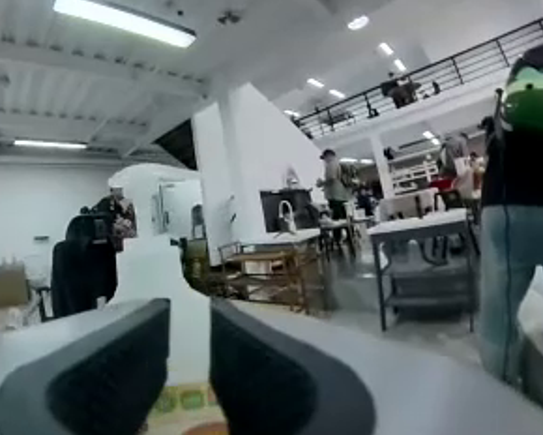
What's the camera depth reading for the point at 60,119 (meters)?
Approximately 3.47 m.
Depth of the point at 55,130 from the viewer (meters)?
3.42 m.
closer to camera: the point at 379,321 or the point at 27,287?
I'd say the point at 379,321.
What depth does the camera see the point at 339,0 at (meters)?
Roughly 2.40 m from the viewpoint.
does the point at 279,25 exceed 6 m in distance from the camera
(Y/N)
N
